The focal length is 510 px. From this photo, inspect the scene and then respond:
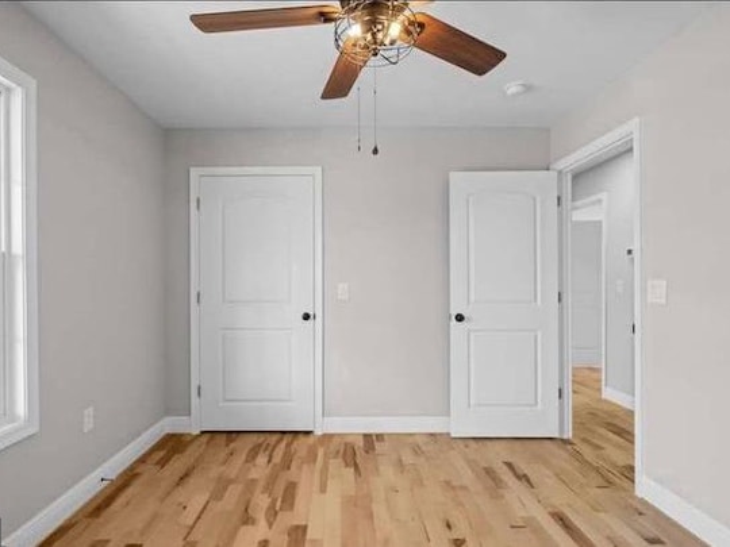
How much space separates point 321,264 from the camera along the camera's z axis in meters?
3.97

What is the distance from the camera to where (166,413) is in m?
3.95

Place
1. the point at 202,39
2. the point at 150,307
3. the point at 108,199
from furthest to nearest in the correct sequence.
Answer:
1. the point at 150,307
2. the point at 108,199
3. the point at 202,39

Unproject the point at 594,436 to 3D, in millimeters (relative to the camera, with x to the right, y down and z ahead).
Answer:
(1749, 1251, 3970)

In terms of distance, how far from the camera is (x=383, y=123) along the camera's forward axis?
392 cm

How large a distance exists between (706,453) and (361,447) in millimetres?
2059

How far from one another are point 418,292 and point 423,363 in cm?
56

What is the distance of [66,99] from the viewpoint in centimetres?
256

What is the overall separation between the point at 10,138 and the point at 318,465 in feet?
8.13

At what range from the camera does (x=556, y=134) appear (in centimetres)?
397

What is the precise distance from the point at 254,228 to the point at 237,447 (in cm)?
164

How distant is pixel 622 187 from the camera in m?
4.97

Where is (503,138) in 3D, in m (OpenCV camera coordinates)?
(1.09, -1.07, 4.08)

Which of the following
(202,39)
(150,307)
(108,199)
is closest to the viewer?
(202,39)

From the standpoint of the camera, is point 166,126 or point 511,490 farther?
point 166,126

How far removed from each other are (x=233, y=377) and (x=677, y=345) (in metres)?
2.97

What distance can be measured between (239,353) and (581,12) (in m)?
3.13

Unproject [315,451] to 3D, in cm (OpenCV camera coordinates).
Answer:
(-35, 124, 354)

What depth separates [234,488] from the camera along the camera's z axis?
290 centimetres

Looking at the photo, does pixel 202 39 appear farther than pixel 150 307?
No

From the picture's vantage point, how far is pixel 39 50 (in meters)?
2.32

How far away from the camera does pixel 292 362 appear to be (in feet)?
13.1
